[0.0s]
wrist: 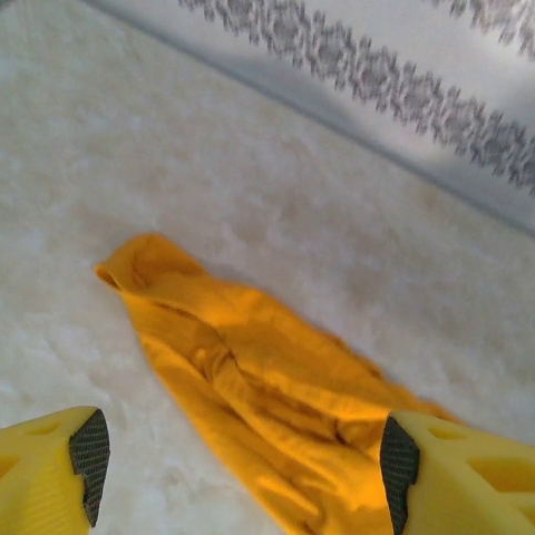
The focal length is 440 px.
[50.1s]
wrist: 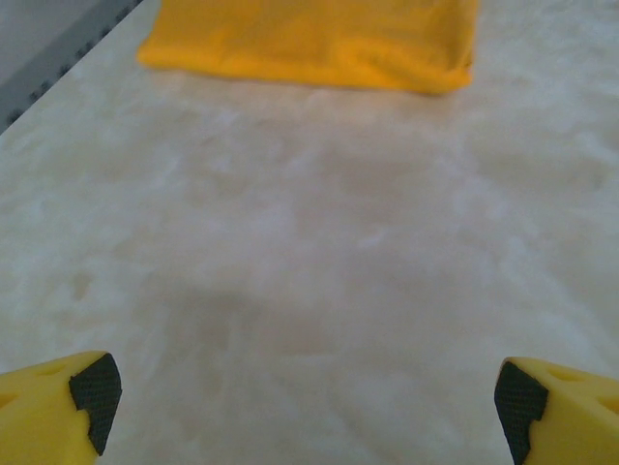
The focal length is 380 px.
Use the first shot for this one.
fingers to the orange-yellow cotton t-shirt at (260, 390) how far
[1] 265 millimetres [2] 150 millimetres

1

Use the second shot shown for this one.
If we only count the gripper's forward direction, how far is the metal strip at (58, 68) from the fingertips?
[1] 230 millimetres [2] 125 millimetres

1

